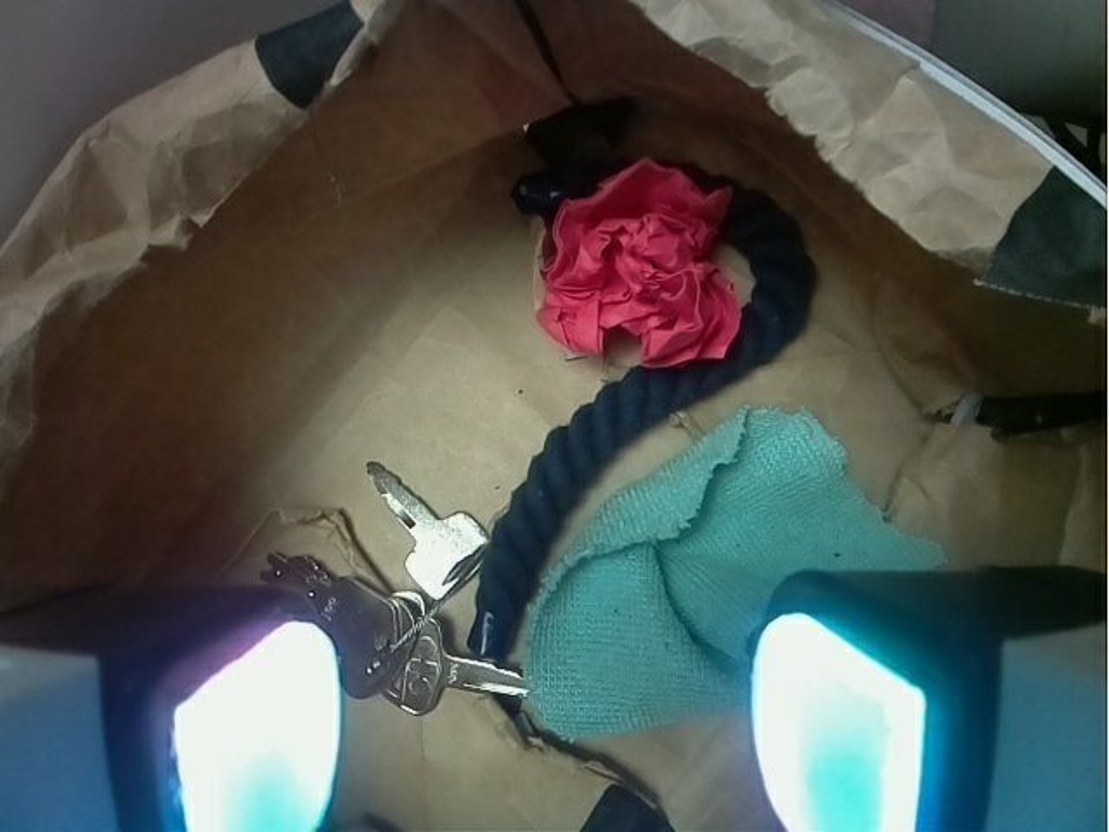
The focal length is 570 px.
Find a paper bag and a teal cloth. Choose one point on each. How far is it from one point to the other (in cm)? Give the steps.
Paper bag: pixel (208, 330), depth: about 16.1 cm
Teal cloth: pixel (728, 564), depth: about 16.5 cm
Offset in the image plane: about 16.5 cm
Depth offset = 16.5 - 16.1 = 0.4 cm
Distance = sqrt(offset in the image plane^2 + depth offset^2) = sqrt(16.5^2 + 0.4^2) = 16.5 cm
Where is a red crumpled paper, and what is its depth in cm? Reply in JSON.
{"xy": [638, 264], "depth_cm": 14.7}
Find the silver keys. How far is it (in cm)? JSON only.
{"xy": [406, 598], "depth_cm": 17.8}
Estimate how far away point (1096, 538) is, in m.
0.105
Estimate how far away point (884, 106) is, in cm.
8.3
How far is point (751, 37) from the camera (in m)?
0.083
